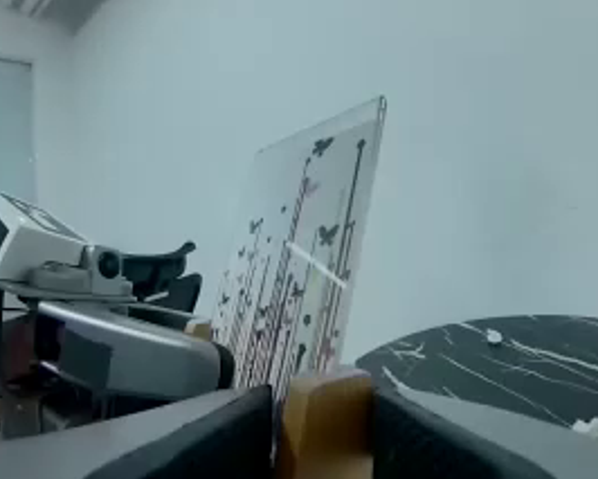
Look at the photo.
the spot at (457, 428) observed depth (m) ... 0.068
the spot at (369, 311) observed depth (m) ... 1.086
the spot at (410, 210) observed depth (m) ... 0.976
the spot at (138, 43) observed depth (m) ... 1.611
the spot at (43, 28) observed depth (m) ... 1.766
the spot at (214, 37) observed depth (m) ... 1.305
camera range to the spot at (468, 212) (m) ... 0.884
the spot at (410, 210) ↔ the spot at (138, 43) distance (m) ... 1.677
